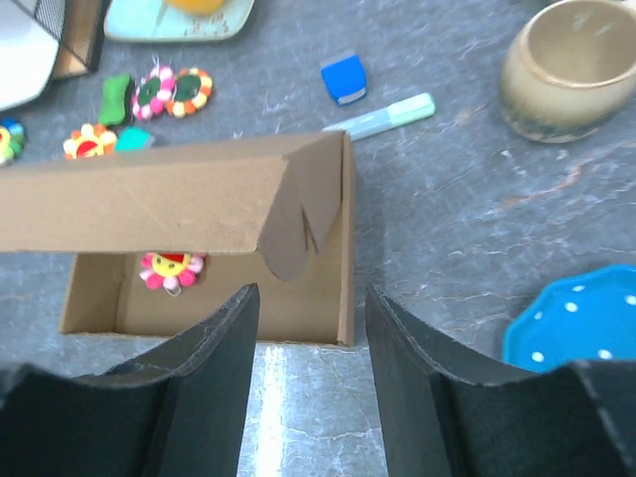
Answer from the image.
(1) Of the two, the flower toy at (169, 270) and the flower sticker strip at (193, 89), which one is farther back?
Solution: the flower sticker strip
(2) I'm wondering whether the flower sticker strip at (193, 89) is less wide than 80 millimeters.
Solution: yes
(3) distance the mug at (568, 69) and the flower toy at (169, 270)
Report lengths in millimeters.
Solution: 410 millimeters
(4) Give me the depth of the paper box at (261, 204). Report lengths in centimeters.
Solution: 15.5 centimeters
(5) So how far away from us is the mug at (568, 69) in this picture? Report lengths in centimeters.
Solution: 33.5 centimeters
